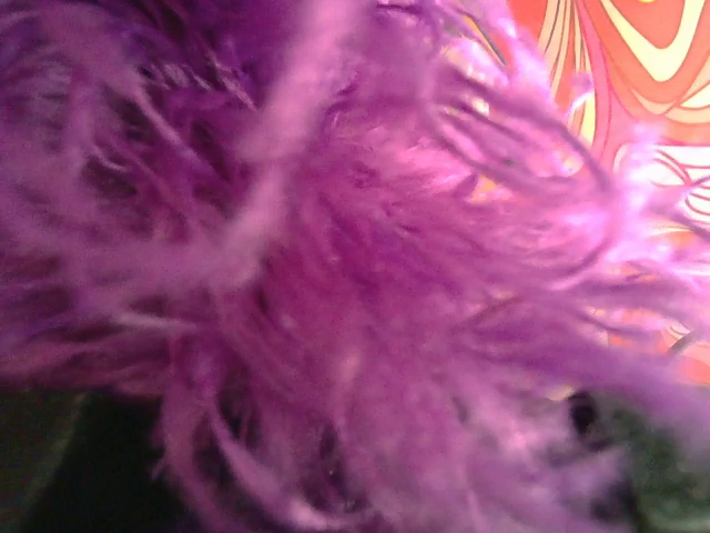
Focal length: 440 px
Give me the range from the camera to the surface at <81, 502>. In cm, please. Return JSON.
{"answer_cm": 4.9}
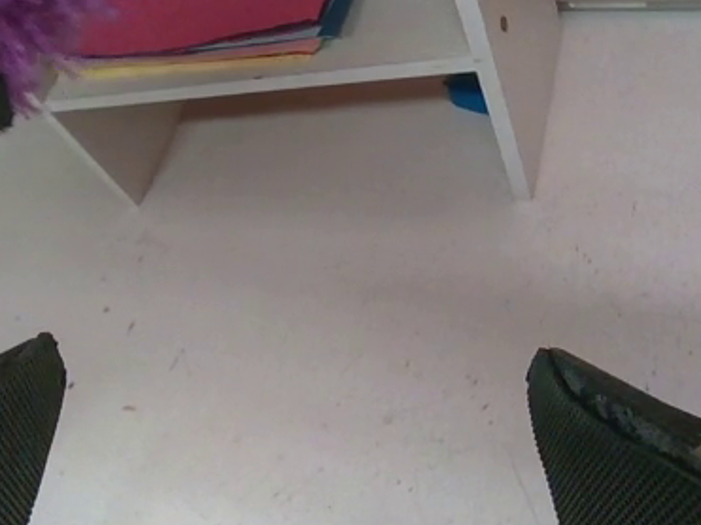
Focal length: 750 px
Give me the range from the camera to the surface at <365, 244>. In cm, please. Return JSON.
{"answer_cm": 50.1}
